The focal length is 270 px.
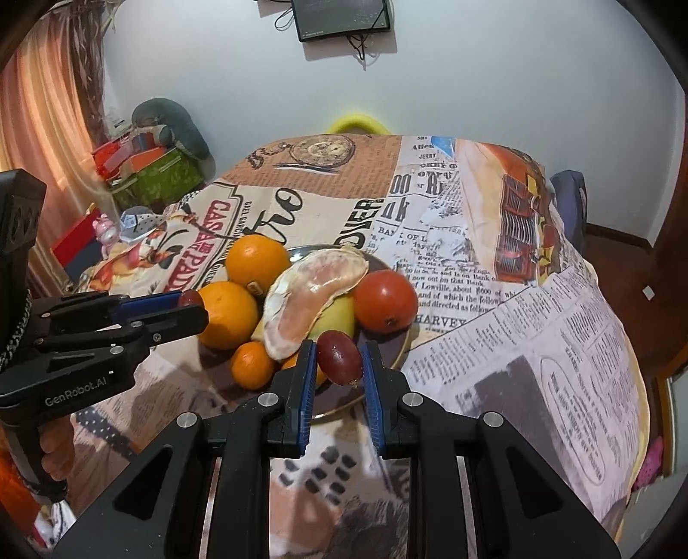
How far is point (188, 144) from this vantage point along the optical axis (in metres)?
1.204

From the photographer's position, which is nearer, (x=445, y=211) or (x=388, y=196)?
(x=445, y=211)

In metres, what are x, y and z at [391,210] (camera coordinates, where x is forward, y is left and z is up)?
(0.351, -0.076, 0.102)

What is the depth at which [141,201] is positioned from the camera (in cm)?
113.6

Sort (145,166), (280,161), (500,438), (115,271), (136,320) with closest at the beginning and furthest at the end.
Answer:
1. (500,438)
2. (136,320)
3. (115,271)
4. (280,161)
5. (145,166)

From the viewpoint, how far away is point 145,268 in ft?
1.054

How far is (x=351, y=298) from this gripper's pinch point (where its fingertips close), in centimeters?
9.0

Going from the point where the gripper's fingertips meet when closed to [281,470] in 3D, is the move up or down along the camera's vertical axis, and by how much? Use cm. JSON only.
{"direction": "down", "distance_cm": 9.4}

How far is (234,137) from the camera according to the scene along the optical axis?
4.143 feet

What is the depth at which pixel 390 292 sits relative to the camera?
0.189 meters

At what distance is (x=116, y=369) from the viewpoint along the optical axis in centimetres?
7.4

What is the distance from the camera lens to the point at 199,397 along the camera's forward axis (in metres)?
0.200

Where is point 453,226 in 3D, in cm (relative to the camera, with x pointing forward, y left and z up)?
(31.0, -14.9, 7.5)

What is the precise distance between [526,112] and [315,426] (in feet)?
4.604

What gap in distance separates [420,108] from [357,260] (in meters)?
1.138

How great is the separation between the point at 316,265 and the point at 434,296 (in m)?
0.118

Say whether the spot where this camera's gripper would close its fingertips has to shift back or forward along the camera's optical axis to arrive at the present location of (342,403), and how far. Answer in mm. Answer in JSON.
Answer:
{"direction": "forward", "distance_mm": 41}

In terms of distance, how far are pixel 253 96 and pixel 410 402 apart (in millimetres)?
1485

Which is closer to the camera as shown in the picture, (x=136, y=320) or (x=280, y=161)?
(x=136, y=320)

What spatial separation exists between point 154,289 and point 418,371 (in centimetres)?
34.1

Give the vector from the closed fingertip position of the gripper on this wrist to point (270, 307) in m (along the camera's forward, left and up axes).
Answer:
(0.061, 0.049, 0.020)

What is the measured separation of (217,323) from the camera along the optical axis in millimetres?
201

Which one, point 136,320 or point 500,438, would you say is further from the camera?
point 136,320

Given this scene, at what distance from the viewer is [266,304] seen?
19.3 cm

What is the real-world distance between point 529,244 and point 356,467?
0.313 metres

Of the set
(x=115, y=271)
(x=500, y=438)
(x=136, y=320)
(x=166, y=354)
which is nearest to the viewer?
(x=500, y=438)

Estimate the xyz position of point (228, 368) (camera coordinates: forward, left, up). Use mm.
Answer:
(208, 93, -72)
